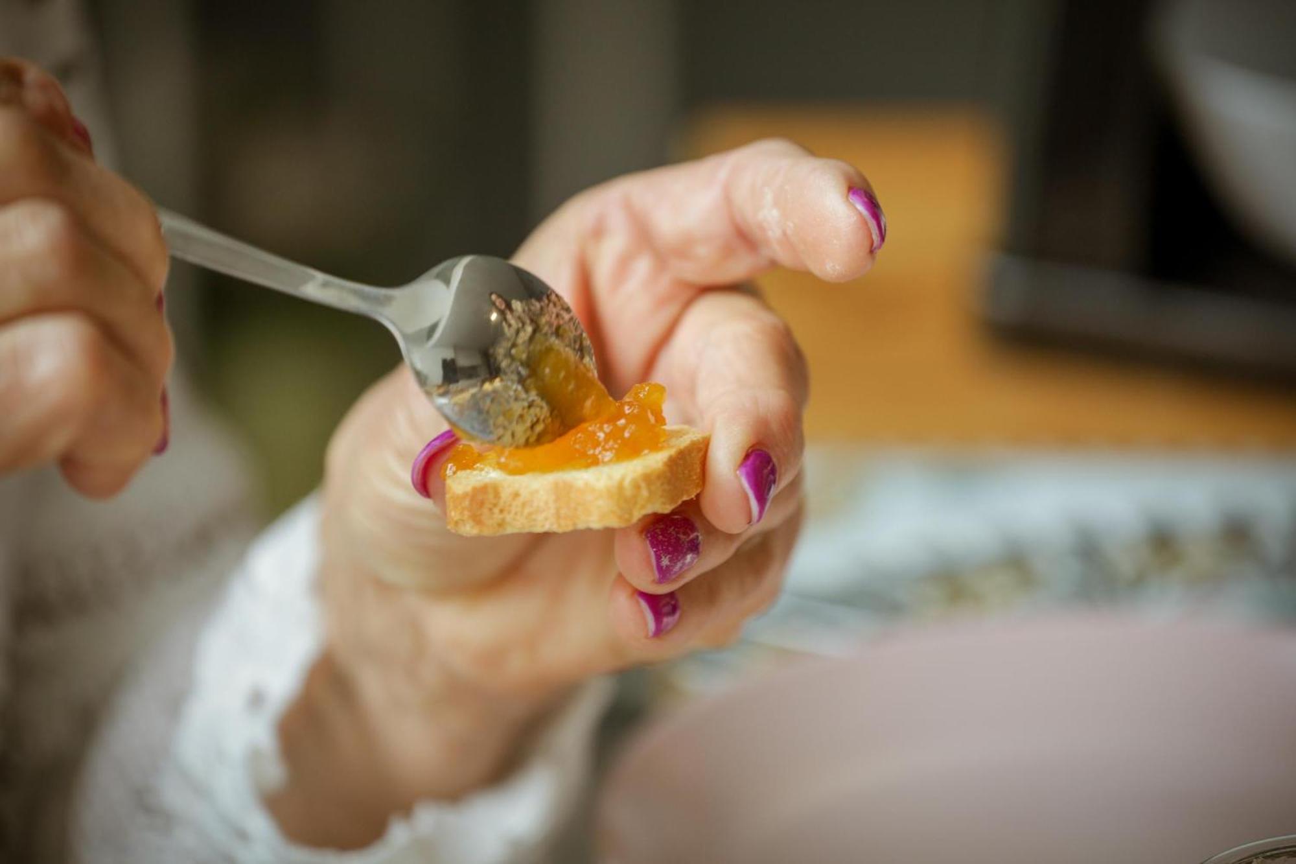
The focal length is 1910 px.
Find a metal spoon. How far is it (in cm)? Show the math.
Location: (430, 327)
Endpoints: (158, 214), (593, 366)
Span in pixels = √((593 − 158)² + (366 − 214)²) = 461 px
Real span ≈ 9.7 cm
Depth = focal length × real span ÷ span in pixels = 1910 × 9.7 ÷ 461 = 40.2 cm
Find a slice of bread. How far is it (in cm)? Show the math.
Location: (578, 490)
Endpoints: (446, 514), (702, 467)
Span in pixels = √((702 − 446)² + (514 − 467)²) = 260 px
Real span ≈ 5.4 cm
Depth = focal length × real span ÷ span in pixels = 1910 × 5.4 ÷ 260 = 39.7 cm
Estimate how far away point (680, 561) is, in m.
0.39
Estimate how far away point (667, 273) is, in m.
0.45
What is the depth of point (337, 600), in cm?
52.7
